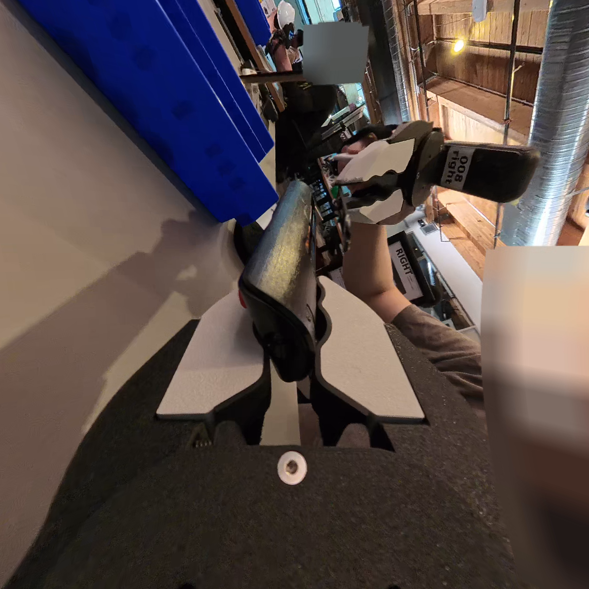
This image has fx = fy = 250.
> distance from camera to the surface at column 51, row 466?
0.4 ft
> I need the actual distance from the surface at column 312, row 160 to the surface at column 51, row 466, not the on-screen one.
7.3 ft
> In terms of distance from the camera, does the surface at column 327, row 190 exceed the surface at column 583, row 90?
yes
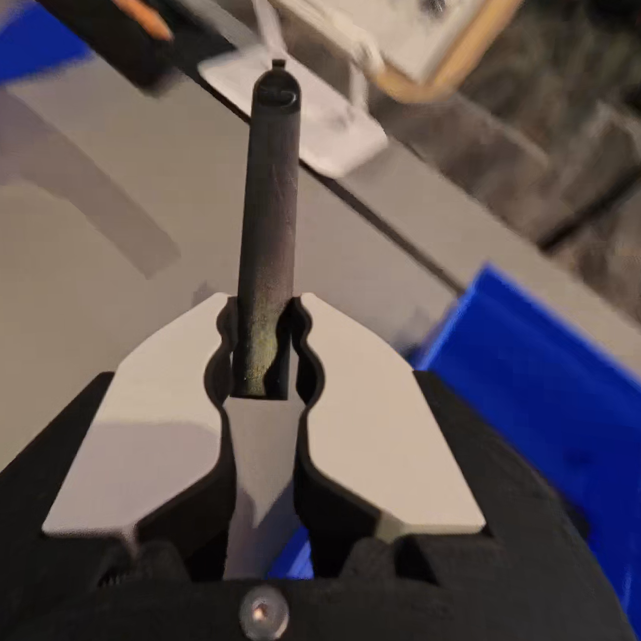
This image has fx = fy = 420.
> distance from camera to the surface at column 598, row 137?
10.0 ft
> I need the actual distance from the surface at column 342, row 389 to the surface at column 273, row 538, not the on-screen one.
0.8 ft
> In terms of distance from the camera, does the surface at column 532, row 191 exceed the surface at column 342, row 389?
yes
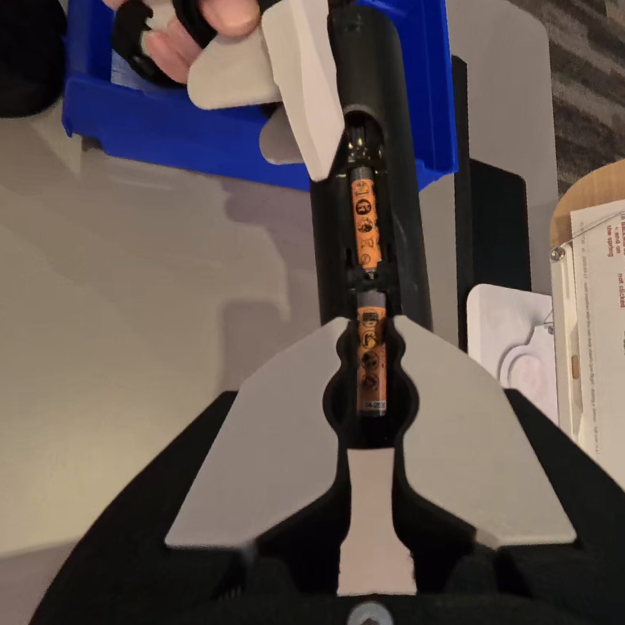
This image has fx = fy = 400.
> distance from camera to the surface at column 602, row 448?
0.9 ft
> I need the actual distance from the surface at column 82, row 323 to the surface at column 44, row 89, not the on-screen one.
0.6 ft
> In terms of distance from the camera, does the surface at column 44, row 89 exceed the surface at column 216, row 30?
yes
